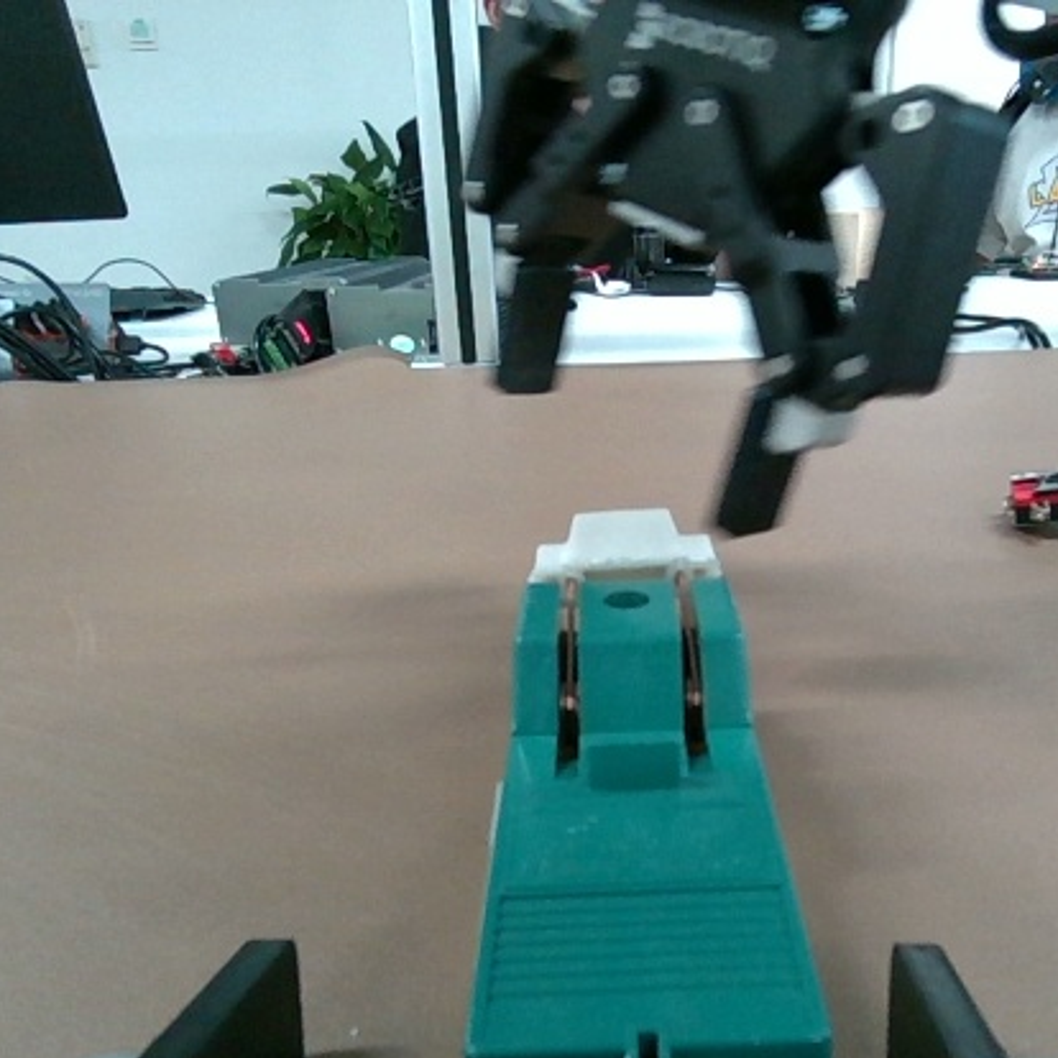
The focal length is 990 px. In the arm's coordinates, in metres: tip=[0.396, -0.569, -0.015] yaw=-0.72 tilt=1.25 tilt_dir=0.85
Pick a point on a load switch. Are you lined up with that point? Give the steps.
Load switch: pixel (645, 867)
Going straight down, the gripper lands at: (594, 998)
Offset right in the image ≈ 0.009 m
Offset up in the image ≈ -0.009 m, ignoring height (the point only appears above the landing spot because of the viewpoint)
Image right, in the arm's axes = (cos(yaw), sin(yaw)) = (cos(-0.72), sin(-0.72)) = (0.752, -0.659)
Image up, in the arm's axes = (-sin(yaw), cos(yaw)) = (0.659, 0.752)
Move = offset right × image right + offset up × image up = 0.009 × (0.752, -0.659) + (-0.009) × (0.659, 0.752) = (0.001, -0.013) m
Goal = tip + move = (0.396, -0.569) + (0.001, -0.013) = (0.397, -0.582) m
Distance to move = √(0.001² + (-0.013)²) = 0.013 m
Lined up (within 0.02 m)? 0.013 < 0.02, so yes
